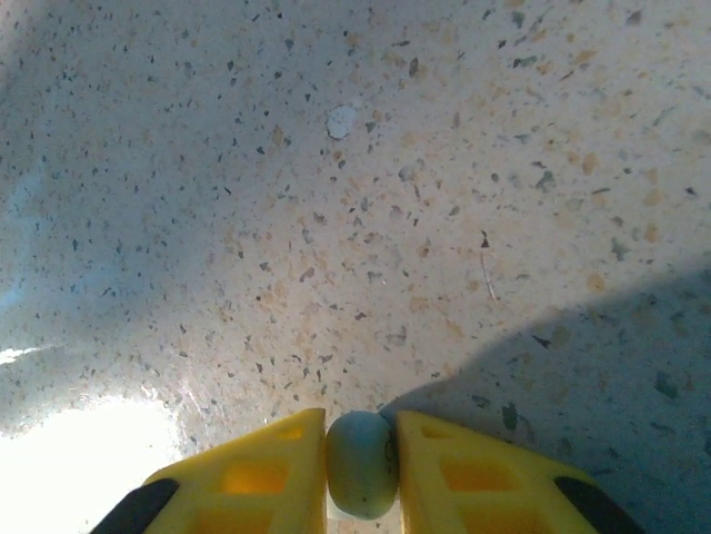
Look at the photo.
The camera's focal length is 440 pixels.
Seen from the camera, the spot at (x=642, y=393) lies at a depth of 0.07 m.
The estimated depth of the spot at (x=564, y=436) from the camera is 0.08 m.
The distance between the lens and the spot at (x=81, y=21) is 0.15 m.
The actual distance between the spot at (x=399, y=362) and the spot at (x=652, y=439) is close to 0.05 m.
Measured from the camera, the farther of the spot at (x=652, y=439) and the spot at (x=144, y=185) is the spot at (x=144, y=185).
